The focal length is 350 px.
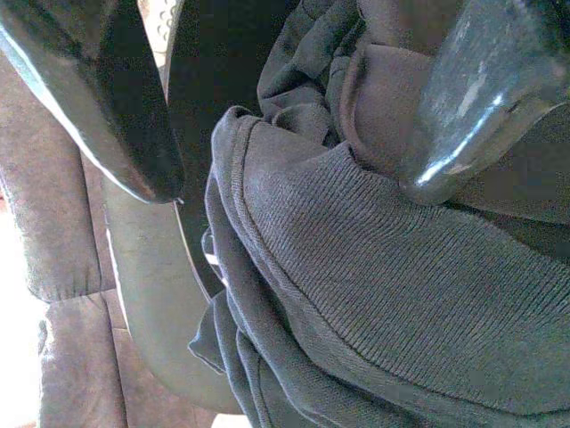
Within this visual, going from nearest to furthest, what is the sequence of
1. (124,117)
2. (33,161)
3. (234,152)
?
(124,117), (234,152), (33,161)

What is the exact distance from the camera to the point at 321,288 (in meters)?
0.101

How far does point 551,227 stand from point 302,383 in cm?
8.5

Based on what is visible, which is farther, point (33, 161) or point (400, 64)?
point (33, 161)

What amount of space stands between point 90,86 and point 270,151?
7.1 cm

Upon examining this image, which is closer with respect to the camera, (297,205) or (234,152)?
(297,205)

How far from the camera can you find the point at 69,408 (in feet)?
2.837

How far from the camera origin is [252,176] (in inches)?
4.72

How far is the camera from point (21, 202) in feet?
3.089

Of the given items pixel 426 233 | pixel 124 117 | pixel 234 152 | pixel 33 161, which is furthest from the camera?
pixel 33 161

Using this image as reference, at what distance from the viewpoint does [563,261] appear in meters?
0.089

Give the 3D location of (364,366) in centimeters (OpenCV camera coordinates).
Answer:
(2.2, 4.1, 9.7)

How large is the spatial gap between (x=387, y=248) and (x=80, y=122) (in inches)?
3.14

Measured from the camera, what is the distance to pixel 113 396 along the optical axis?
878 mm

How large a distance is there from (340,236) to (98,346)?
3.260 feet

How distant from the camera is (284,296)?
11.1 centimetres

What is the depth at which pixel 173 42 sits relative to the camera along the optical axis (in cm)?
32.4

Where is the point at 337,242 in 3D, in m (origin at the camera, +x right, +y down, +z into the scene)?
(0.015, 0.007, 0.102)

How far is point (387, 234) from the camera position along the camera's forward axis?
10.0 centimetres

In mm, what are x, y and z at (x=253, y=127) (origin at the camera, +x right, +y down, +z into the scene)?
(-12, -36, 143)

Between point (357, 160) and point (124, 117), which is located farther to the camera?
point (357, 160)

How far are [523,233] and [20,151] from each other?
1165 millimetres

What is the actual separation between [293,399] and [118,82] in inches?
4.14
